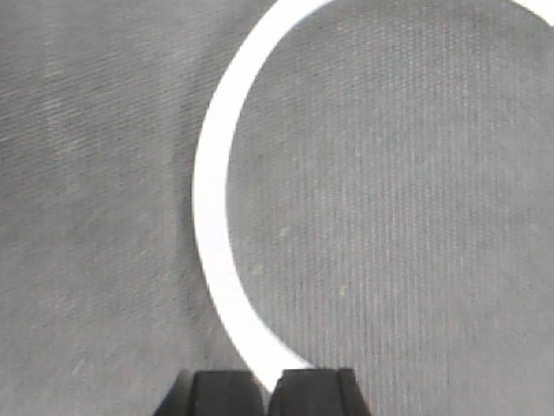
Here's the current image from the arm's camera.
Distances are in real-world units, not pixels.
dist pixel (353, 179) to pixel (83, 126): 8.8 centimetres
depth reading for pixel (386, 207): 22.6 centimetres
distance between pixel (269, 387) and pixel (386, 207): 7.0 centimetres
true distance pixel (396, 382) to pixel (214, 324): 6.5 centimetres
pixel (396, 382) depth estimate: 22.8 centimetres
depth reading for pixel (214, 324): 21.6 centimetres
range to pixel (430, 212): 22.9 centimetres
